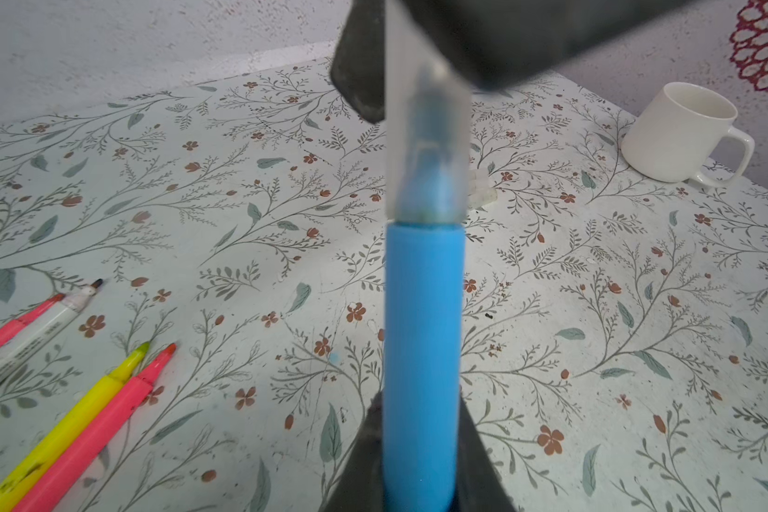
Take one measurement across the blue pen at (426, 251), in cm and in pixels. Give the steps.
Real size ≈ 1.4 cm
Opposite edges: (386, 251), (463, 251)
Size in the image = 463 - 386 = 77 px
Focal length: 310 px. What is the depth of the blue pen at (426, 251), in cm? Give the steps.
Depth = focal length · real size / size in the image = 310 · 1.4 / 77 = 5.6 cm
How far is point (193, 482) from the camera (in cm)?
19.0
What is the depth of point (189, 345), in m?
0.237
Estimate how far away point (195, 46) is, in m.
0.472
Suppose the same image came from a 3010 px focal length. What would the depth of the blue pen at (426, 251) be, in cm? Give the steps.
Depth = focal length · real size / size in the image = 3010 · 1.4 / 77 = 54.7 cm
